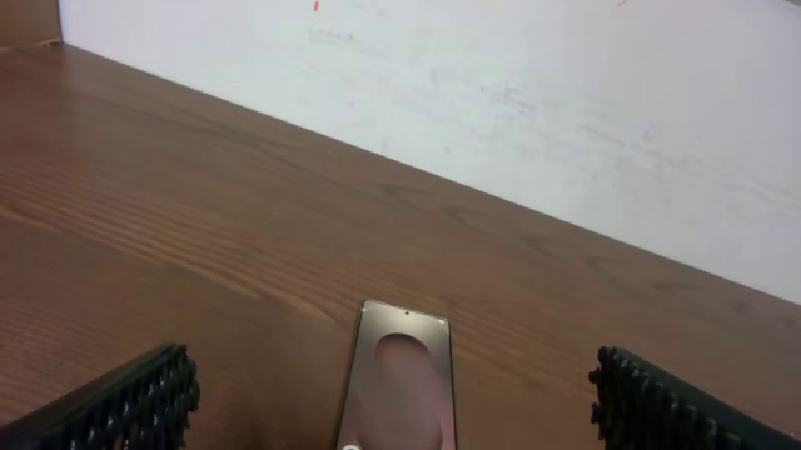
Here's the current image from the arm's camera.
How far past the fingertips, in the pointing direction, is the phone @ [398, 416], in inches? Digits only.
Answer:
4.5
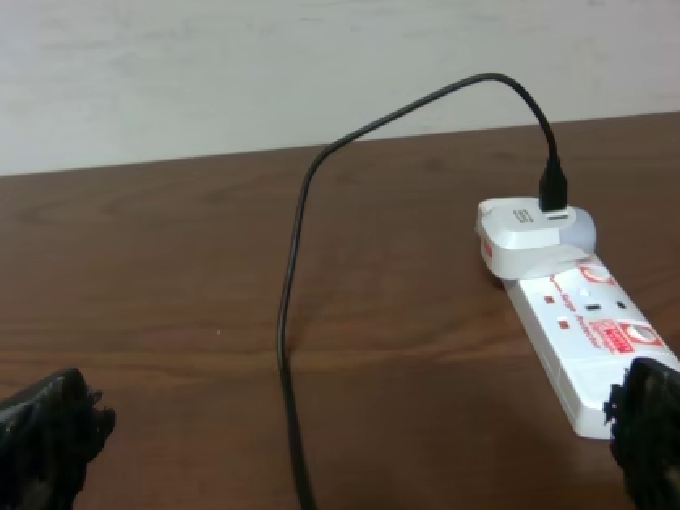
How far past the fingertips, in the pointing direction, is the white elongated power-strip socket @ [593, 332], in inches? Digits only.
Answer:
6.7
